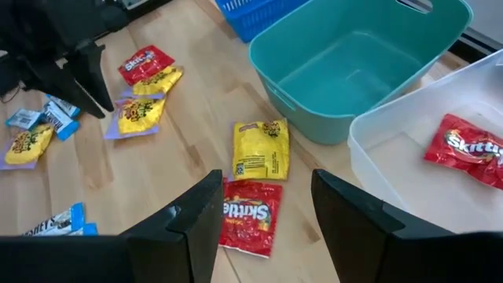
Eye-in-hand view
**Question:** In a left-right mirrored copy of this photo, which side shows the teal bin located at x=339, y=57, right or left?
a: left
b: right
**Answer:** a

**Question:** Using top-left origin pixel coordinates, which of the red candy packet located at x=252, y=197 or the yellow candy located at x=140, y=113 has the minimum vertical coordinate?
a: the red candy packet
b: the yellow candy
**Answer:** b

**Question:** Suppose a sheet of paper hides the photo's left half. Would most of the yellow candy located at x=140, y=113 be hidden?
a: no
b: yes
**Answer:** b

